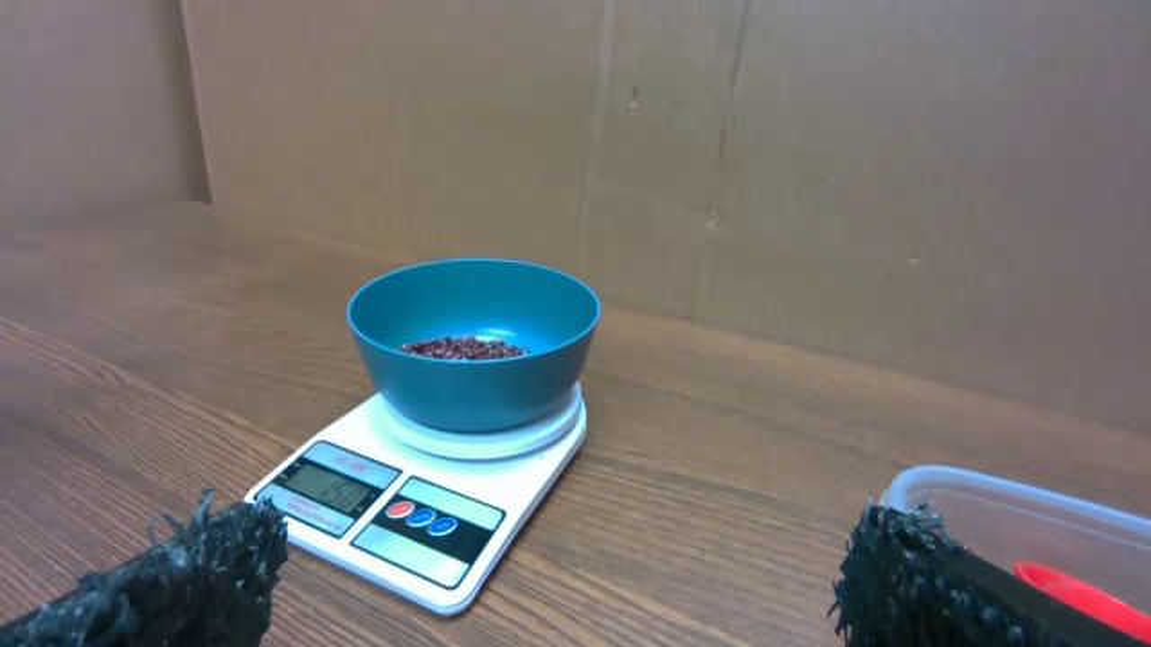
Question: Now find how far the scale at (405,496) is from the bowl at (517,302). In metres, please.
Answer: 0.184 meters

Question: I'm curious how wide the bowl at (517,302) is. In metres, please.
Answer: 0.137 meters

